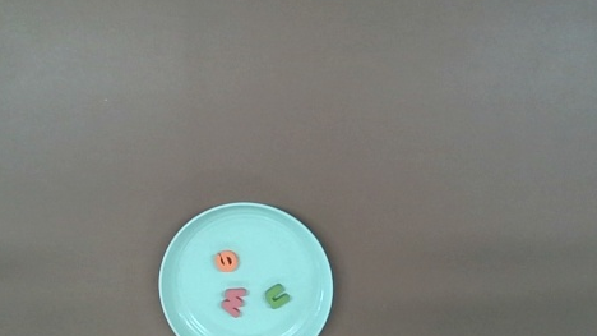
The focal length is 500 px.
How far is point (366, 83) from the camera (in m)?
0.538
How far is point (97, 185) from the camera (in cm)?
57.6
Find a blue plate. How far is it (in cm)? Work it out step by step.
Pixel: (267, 331)
Edge pixels: (160, 286), (332, 286)
Apparent span = 332 - 160 = 172 px
Real span ≈ 19.7 cm
Distance = focal length × real span / apparent span = 500 × 19.7 / 172 = 57.3 cm
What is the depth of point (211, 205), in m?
0.571
